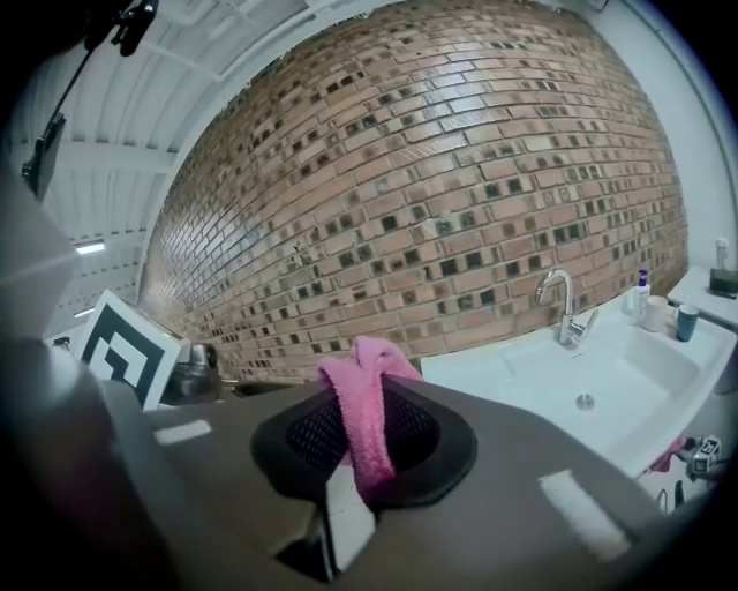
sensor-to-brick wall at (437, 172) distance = 16.8 inches.
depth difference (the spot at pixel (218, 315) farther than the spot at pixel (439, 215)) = 16.1 inches.
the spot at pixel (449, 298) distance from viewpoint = 20.2 inches.
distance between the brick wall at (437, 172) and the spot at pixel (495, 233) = 9.6 inches.
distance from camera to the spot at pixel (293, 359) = 29.9 inches.
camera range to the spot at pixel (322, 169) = 19.9 inches.
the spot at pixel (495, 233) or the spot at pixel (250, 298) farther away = The spot at pixel (250, 298).
